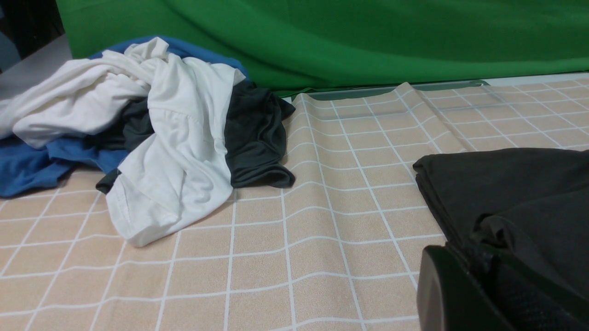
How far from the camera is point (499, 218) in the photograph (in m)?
0.296

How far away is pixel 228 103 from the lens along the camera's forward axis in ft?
1.604

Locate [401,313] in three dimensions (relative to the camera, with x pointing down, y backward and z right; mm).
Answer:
(101, -295, 74)

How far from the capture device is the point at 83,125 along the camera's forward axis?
0.481m

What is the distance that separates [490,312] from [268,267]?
26.8cm

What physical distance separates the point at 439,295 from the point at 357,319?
0.695 ft

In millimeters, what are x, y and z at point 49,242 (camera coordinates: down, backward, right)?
(67, -386, -227)

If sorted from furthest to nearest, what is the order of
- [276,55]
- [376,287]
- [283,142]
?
[276,55], [283,142], [376,287]

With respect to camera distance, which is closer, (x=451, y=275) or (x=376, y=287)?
(x=451, y=275)

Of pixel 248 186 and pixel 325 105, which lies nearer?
pixel 248 186

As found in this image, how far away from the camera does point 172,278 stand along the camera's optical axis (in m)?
0.338

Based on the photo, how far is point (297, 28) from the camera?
2.028 ft

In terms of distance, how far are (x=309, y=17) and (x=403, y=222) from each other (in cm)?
36.6

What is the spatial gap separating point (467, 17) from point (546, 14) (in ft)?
0.397

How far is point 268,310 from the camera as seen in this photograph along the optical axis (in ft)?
1.000

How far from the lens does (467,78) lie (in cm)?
65.5

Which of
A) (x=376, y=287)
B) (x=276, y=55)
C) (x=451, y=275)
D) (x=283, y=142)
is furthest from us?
(x=276, y=55)

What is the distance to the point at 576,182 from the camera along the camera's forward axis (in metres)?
0.407

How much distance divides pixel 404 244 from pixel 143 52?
0.408 m

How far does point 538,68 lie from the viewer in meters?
0.656

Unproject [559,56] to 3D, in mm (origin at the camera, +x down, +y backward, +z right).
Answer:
(-179, -653, 413)

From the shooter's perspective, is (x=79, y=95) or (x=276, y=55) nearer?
(x=79, y=95)

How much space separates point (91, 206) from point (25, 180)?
95 mm
